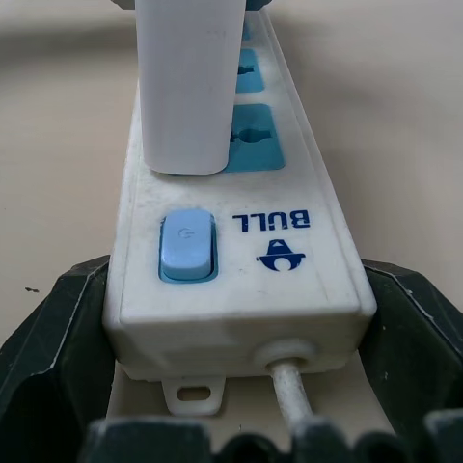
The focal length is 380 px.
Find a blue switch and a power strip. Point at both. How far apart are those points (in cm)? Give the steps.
Blue switch: at (185, 258), depth: about 7.7 cm
Power strip: at (285, 293), depth: about 7.4 cm
Gap across the image: about 2.1 cm
Depth gap = 7.7 - 7.4 = 0.3 cm
Distance = sqrt(gap across the image^2 + depth gap^2) = sqrt(2.1^2 + 0.3^2) = 2.1 cm
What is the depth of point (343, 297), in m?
0.073
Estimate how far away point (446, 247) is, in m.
0.122
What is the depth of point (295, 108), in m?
0.116
